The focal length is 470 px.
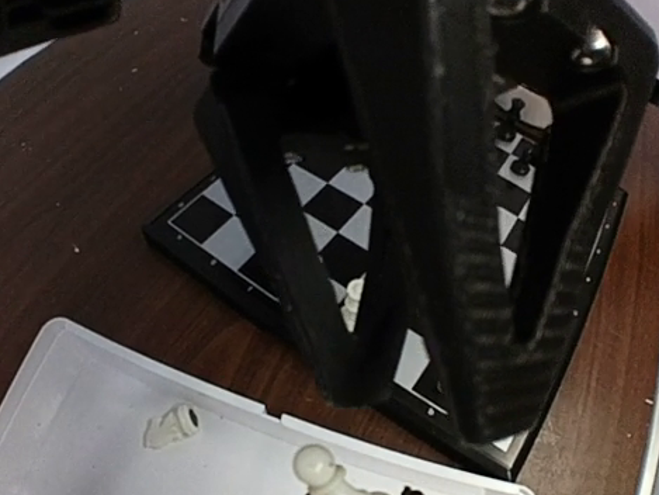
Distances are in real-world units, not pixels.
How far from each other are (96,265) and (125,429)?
121mm

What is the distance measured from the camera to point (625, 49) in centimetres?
6.5

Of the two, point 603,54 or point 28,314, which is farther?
point 28,314

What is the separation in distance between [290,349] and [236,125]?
0.20 m

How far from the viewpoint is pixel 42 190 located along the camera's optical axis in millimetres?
341

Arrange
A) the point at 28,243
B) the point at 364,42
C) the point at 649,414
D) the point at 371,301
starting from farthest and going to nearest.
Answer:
1. the point at 28,243
2. the point at 649,414
3. the point at 371,301
4. the point at 364,42

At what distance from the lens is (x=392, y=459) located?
204mm

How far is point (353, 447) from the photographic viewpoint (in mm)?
207

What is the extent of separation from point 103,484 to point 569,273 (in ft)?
0.83

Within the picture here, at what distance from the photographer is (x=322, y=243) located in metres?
0.30

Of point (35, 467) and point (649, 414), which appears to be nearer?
point (35, 467)

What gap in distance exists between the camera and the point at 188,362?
269 mm

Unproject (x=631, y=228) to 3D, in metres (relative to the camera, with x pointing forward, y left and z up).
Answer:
(0.356, -0.263, 0.019)

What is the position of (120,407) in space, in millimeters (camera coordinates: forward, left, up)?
(245, 122, -90)

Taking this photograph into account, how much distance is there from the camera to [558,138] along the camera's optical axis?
7.9cm

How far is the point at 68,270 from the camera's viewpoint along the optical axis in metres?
0.30

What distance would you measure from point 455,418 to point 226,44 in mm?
82

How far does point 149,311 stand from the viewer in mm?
286

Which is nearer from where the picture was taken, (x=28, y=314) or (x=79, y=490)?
(x=79, y=490)

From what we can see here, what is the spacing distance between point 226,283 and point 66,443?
0.14 meters

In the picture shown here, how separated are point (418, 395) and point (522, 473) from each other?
3.14 inches

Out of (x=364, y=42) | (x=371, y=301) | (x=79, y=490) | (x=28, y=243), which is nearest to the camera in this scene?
(x=364, y=42)

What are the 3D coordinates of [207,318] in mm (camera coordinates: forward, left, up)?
(286, 76, -44)
